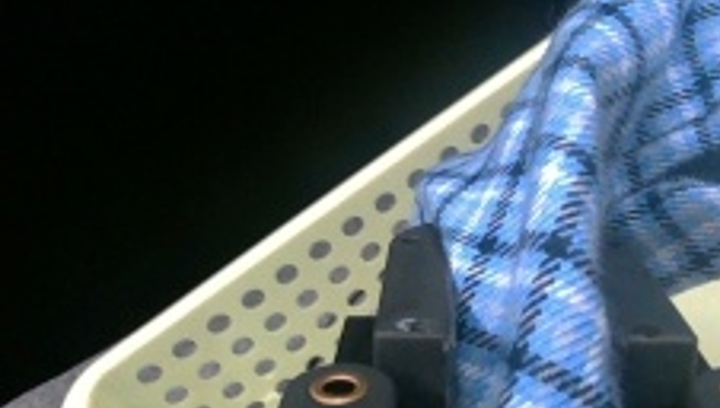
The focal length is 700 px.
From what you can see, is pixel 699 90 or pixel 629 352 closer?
pixel 629 352

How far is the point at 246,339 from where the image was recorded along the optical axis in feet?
0.878

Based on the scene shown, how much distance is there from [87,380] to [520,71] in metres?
0.191

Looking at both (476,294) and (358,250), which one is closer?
(476,294)

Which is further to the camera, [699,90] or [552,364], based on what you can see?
[699,90]

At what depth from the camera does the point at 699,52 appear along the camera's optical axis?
3.58 inches

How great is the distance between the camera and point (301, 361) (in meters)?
0.285

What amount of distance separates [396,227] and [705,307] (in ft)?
0.406

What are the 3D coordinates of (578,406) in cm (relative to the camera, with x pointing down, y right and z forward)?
(2.1, 2.2, 6.8)

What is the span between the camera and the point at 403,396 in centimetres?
7.5

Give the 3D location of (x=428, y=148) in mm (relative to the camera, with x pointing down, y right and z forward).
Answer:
(-21, 26, 260)

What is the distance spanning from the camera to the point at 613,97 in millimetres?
86

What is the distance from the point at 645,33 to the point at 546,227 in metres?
0.032

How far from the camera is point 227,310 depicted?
0.258 meters

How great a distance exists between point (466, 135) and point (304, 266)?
79 mm

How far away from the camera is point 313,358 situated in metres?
0.286

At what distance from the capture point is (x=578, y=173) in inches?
3.12
